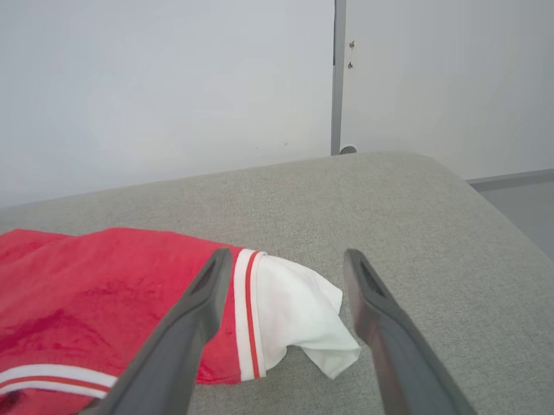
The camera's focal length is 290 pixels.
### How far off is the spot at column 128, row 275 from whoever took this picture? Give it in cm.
That's 20.9 cm.

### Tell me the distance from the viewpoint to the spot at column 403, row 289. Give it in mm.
About 251 mm.

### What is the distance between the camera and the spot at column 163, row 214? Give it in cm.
Somewhere near 36.1 cm.

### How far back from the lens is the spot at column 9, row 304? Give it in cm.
It's 19.8 cm away.

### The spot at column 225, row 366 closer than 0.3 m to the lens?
yes

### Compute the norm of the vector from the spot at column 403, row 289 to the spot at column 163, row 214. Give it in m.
It comes to 0.283 m.

